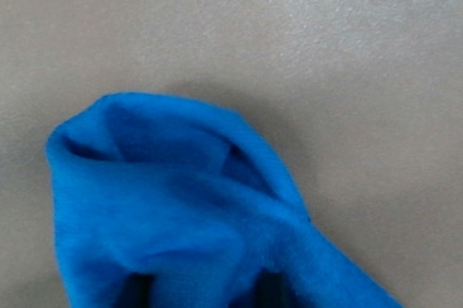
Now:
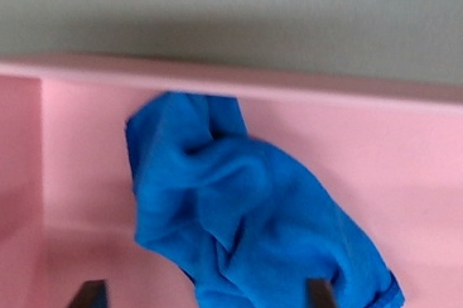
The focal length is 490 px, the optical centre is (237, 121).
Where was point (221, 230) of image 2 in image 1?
out of view
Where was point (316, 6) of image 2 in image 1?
out of view
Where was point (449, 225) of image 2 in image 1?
out of view
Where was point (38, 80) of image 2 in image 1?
out of view
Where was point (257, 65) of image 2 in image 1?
out of view
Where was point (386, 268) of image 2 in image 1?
out of view
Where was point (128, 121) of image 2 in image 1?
out of view
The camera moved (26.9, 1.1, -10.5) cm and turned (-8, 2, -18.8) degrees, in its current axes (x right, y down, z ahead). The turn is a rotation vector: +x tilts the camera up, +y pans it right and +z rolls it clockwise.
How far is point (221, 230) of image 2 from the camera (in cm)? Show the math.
Same point in image 1: out of view, so can't triangulate
Depth by eye ≈ 23.3 cm
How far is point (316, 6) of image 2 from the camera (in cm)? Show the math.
Same point in image 1: out of view, so can't triangulate
Depth by eye ≈ 25.2 cm
